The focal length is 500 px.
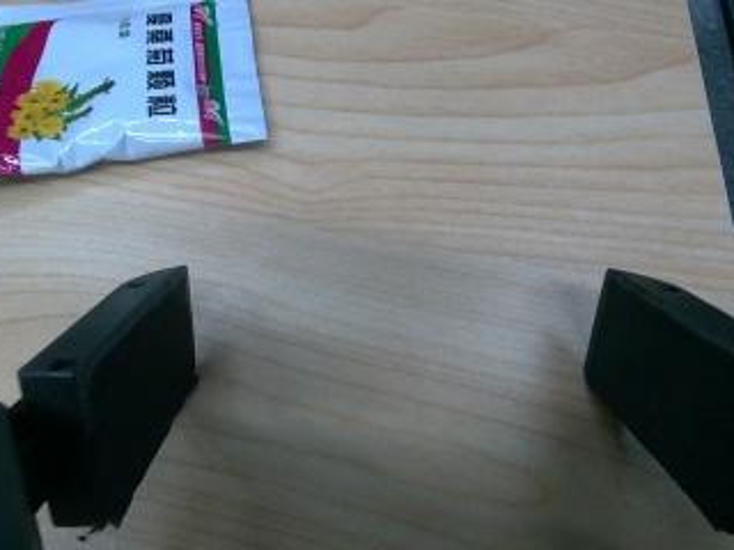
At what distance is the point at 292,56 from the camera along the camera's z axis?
0.475 feet

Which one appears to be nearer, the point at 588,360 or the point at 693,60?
the point at 588,360

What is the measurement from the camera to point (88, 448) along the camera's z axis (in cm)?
5.9

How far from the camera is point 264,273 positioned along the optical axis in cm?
11.1

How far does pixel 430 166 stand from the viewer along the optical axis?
0.127 meters

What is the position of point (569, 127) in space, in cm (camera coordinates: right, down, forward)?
(5.4, -3.9, 13.5)

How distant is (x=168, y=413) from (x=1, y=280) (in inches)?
2.40

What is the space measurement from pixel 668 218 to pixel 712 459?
0.071m

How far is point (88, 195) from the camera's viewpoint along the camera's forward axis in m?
0.119

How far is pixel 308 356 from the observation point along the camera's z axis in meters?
0.103

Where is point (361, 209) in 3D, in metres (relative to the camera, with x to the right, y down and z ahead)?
(-0.002, -0.016, 0.120)

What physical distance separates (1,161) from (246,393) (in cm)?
8.2

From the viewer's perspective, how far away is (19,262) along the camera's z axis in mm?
110

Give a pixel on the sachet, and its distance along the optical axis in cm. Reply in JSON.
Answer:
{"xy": [90, 90], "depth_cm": 12.4}

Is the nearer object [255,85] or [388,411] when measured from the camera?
[388,411]

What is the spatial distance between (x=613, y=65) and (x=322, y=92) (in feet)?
0.278

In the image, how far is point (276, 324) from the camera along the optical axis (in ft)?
0.346

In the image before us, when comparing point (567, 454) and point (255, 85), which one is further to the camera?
point (255, 85)
